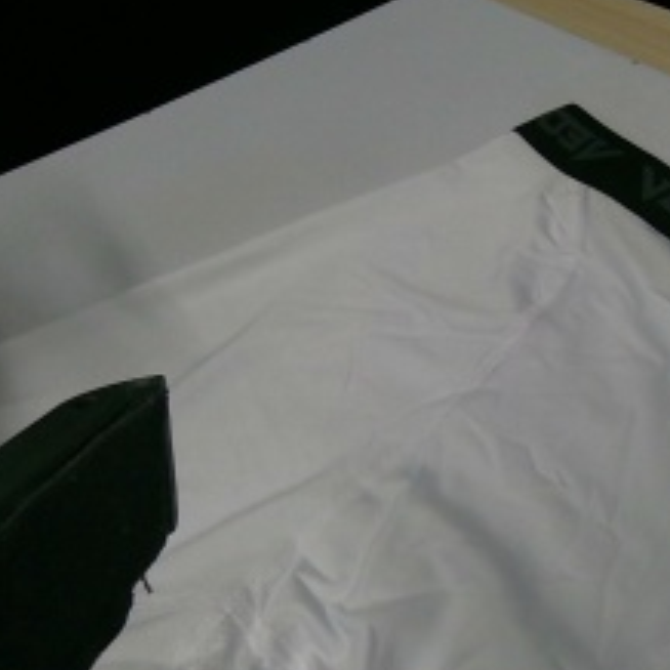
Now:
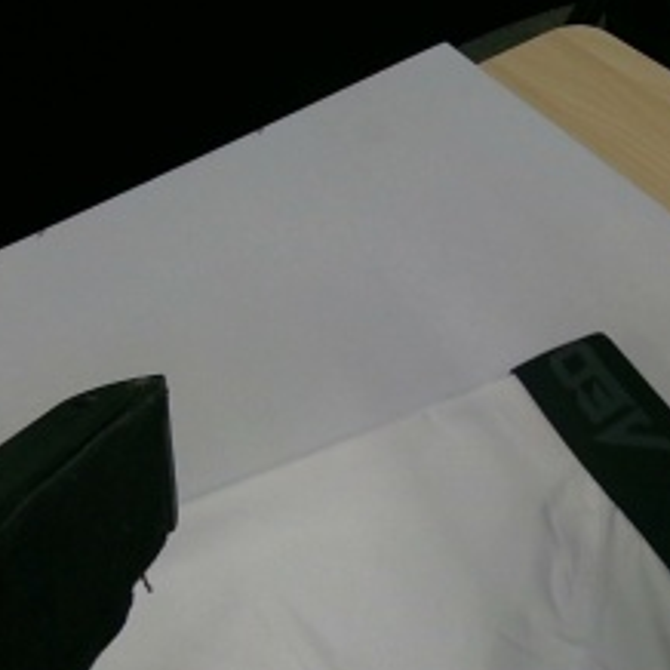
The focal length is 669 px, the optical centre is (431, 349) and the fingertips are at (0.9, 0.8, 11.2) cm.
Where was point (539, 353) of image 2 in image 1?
[530, 118]
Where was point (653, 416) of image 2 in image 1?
[608, 141]
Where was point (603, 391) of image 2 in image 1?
[575, 133]
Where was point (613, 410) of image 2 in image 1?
[582, 142]
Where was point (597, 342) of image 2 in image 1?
[571, 109]
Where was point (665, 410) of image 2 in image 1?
[616, 137]
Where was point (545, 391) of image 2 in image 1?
[536, 138]
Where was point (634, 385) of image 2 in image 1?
[596, 128]
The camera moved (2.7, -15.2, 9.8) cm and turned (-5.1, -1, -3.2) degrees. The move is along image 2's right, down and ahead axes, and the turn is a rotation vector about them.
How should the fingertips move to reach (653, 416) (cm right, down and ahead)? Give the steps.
Same point in image 1: (608, 141)
Lens distortion: small
With the camera's turn undone = (608, 141) rotated by (5.1, 1, 3.2) degrees = (640, 84)
Shift in y = 84 − 416 = -332 px
Pixels from centre = 84 − 349 = -265 px
Depth = (focal length × move down − pixels from centre × move ahead) / shift = (669 × (-15.2) − (-265) × 9.8) / (-332) = (-10168.8 − (-2597)) / (-332) = -7571.8 / (-332) = 22.8 cm
Right of the camera = (x − centre x) × depth / focal length = (653 − 431) × 22.8 / 669 = 7.6 cm
Down from the camera = (y − centre y) × depth / focal length = (416 − 349) × 22.8 / 669 = 2.3 cm
Offset = (right, down, depth) − fingertips = (7.6, 2.3, 22.8) − (0.9, 0.8, 11.2) = (6.7, 1.5, 11.6) cm
Between the fingers? no
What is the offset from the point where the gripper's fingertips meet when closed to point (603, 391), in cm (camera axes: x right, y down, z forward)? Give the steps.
Same point in image 1: (575, 133)
Lens distortion: small
With the camera's turn undone = (575, 133) rotated by (5.1, 1, 3.2) degrees = (606, 73)
Shift in y = 73 − 391 = -318 px
Pixels from centre = 73 − 349 = -276 px
Depth = (focal length × move down − pixels from centre × move ahead) / shift = (669 × (-15.2) − (-276) × 9.8) / (-318) = (-10168.8 − (-2704.8)) / (-318) = -7464 / (-318) = 23.5 cm
Right of the camera = (x − centre x) × depth / focal length = (603 − 431) × 23.5 / 669 = 6.0 cm
Down from the camera = (y − centre y) × depth / focal length = (391 − 349) × 23.5 / 669 = 1.5 cm
Offset = (right, down, depth) − fingertips = (6.0, 1.5, 23.5) − (0.9, 0.8, 11.2) = (5.1, 0.7, 12.3) cm
Between the fingers? no
